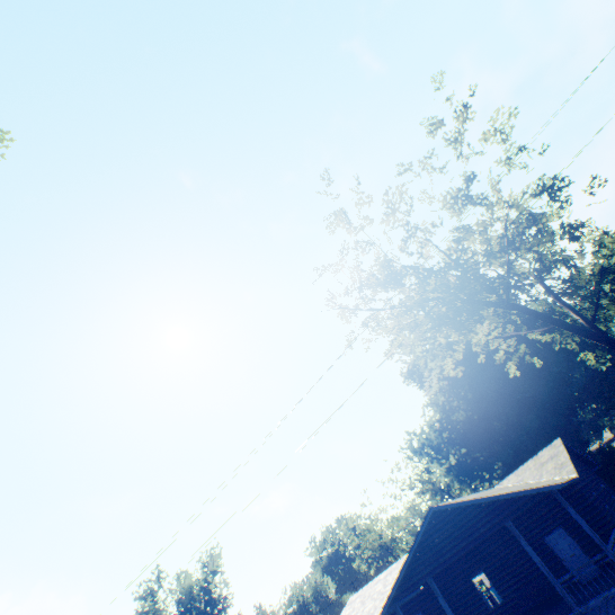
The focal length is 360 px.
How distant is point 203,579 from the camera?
73087mm

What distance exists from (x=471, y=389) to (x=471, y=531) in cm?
2350

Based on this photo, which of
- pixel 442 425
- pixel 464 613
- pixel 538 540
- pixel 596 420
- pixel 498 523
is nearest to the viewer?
pixel 498 523

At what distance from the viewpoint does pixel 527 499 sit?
16.0 metres

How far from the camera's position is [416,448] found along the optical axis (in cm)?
4112

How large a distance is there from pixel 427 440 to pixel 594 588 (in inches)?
941

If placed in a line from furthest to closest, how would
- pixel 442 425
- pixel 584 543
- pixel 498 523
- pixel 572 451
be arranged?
pixel 442 425, pixel 572 451, pixel 584 543, pixel 498 523

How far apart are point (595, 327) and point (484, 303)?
4.58 metres

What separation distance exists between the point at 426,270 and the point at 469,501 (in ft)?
37.1

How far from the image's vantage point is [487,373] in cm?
3766

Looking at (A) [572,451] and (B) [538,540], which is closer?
(B) [538,540]

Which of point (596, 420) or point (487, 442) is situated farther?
point (596, 420)

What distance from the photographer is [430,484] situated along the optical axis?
212 feet

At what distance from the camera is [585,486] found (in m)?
20.3

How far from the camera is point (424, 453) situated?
133 feet

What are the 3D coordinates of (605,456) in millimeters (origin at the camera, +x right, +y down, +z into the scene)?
(29997, 15010, 36096)

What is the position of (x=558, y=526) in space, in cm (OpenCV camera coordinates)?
(1319, 1150, 1891)

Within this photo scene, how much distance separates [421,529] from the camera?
714 inches

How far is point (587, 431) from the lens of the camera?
6949cm

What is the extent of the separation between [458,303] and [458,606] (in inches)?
693

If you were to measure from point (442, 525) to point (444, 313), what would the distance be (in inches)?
421

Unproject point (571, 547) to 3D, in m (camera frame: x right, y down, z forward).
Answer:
(13.55, 12.30, 18.43)

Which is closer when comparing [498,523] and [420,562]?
[498,523]
